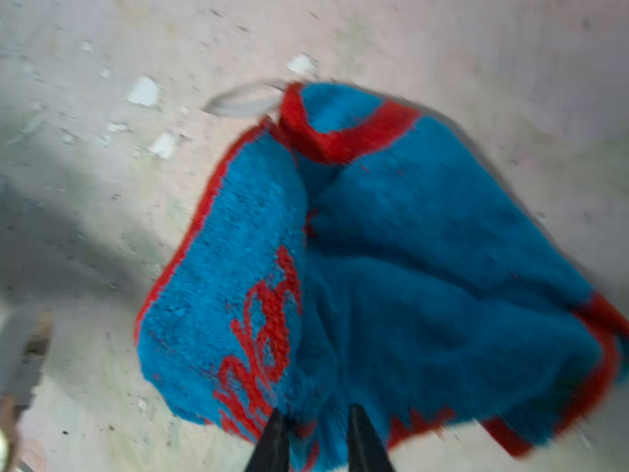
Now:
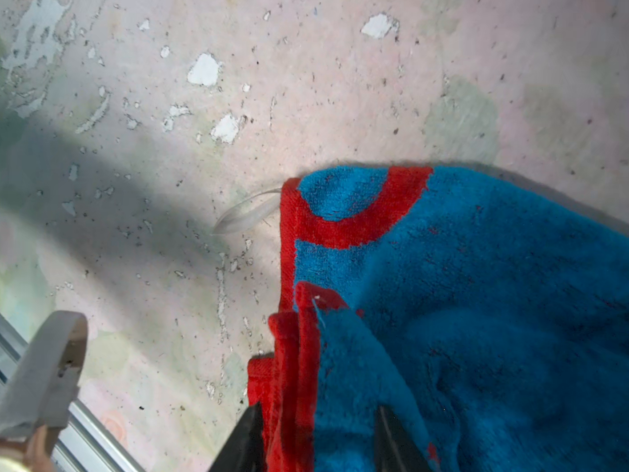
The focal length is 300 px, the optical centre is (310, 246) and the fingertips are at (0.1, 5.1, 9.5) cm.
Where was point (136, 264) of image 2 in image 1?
[65, 278]
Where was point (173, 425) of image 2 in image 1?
[100, 448]
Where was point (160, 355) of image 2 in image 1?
[89, 372]
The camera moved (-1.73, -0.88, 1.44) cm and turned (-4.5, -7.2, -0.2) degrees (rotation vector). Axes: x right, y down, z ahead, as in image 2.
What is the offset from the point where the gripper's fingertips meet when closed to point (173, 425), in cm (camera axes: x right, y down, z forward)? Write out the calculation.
Match in image 1: (100, 448)
Lens distortion: small
With the camera's turn undone = (100, 448) rotated by (4.5, 7.2, 0.2) degrees = (159, 402)
Disparity in y = 402 - 425 = -23 px
Pixels from centre = 402 - 246 = 156 px
Depth = (focal length * move down - pixels from centre * move ahead) / disparity = (300 * (-0.88) - 156 * 1.44) / (-23) = (-264 - 224.64) / (-23) = -488.64 / (-23) = 21.2 cm
Right of the camera ~ -9.8 cm
Down from the camera ~ 11.7 cm
From the fingertips = (right, down, depth) - fingertips = (-9.8, 11.7, 21.2) - (0.1, 5.1, 9.5) = (-9.9, 6.6, 11.7) cm
Is that point where the fingertips would close? no
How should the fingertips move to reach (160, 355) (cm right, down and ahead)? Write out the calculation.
Match in image 1: (89, 372)
Lens distortion: small
With the camera's turn undone = (89, 372) rotated by (4.5, 7.2, 0.2) degrees = (147, 336)
Disparity in y = 336 - 355 = -19 px
Pixels from centre = 336 - 246 = 90 px
Depth = (focal length * move down - pixels from centre * move ahead) / disparity = (300 * (-0.88) - 90 * 1.44) / (-19) = (-264 - 129.6) / (-19) = -393.6 / (-19) = 20.7 cm
Right of the camera ~ -10.4 cm
Down from the camera ~ 7.0 cm
From the fingertips = (right, down, depth) - fingertips = (-10.4, 7.0, 20.7) - (0.1, 5.1, 9.5) = (-10.5, 1.9, 11.2) cm
Is that point where the fingertips would close? no
